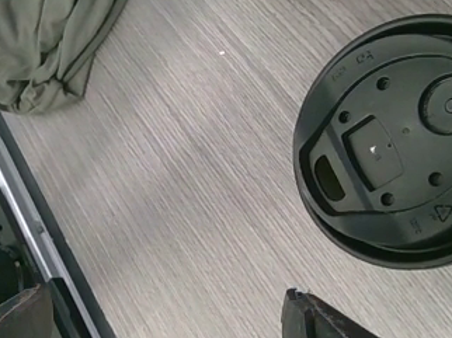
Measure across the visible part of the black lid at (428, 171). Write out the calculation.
True size ≈ 8.6 cm
Opposite edges: (391, 21), (451, 262)
Size in pixels = sqrt((451 - 391)^2 + (262 - 21)^2) = 248 px
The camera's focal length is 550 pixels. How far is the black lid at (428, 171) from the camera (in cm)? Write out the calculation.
Depth = focal length * true size / size in pixels = 550 * 8.6 / 248 = 19.1 cm
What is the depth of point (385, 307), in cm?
29.2
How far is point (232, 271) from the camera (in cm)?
36.1
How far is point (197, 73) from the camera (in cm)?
37.5
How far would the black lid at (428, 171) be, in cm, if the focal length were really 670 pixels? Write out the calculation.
Depth = focal length * true size / size in pixels = 670 * 8.6 / 248 = 23.2 cm
